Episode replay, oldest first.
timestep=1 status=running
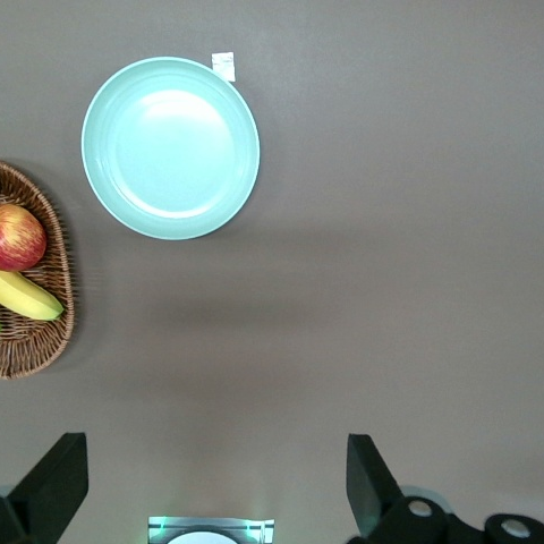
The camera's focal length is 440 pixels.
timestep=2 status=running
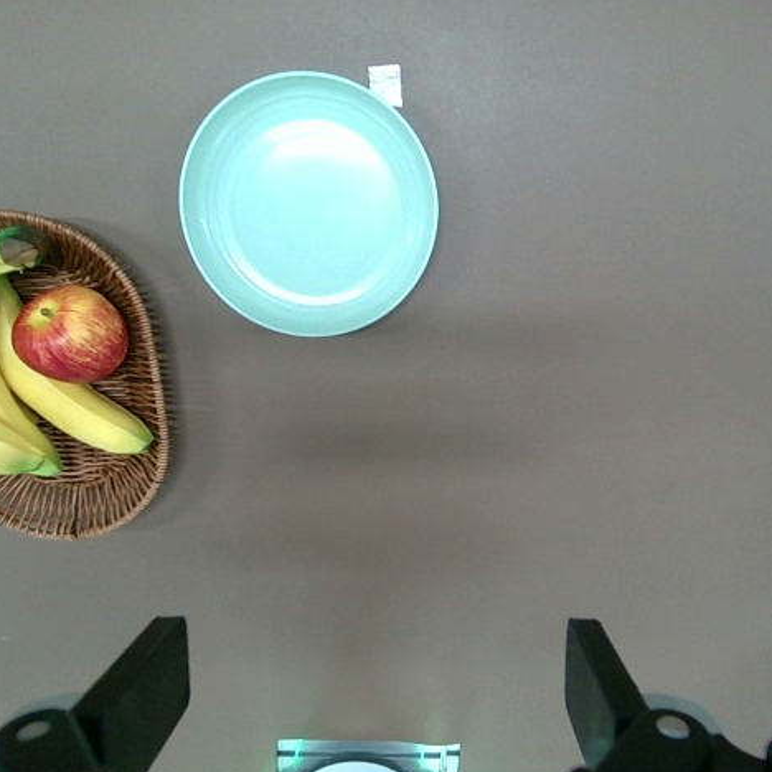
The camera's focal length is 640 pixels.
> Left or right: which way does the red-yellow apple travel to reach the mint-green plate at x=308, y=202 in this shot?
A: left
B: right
B
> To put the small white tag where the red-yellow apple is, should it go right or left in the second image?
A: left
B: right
A
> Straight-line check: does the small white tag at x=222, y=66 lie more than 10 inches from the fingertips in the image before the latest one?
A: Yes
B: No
A
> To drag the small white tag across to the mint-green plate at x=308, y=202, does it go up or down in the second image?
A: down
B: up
A
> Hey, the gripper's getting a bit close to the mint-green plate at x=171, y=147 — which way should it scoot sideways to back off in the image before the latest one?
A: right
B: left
A
